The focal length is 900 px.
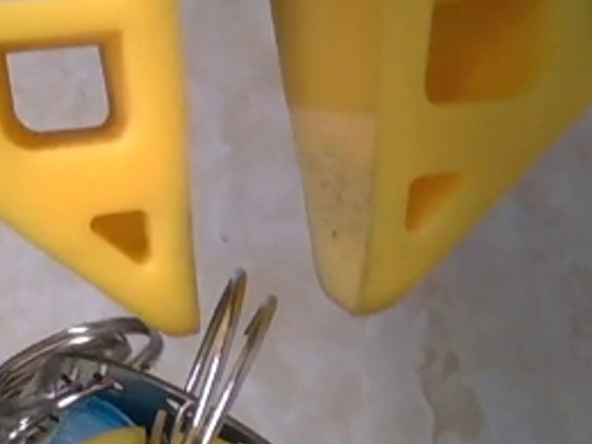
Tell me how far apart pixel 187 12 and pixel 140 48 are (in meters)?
0.391

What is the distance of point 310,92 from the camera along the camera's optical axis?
97 mm

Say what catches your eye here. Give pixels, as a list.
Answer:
- blue-headed key [96, 422]
- wire split ring [217, 363]

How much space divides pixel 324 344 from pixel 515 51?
347mm

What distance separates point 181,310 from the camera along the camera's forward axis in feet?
0.272

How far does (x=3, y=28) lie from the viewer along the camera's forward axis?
6.6 centimetres

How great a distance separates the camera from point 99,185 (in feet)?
0.244

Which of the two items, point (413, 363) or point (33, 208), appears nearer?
point (33, 208)

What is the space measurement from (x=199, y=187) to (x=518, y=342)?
0.556 ft

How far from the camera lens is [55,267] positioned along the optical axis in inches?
15.49

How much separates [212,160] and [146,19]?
1.192 ft

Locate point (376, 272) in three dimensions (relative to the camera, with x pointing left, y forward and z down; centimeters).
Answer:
(-0.7, 8.7, 0.5)

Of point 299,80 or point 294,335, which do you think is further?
point 294,335

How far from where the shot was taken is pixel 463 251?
1.501 feet

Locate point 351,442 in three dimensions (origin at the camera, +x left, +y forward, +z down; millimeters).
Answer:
(-23, 416, 97)

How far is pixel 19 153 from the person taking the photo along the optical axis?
7.1 cm

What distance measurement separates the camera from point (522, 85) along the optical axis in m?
0.083

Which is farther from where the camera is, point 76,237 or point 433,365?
point 433,365
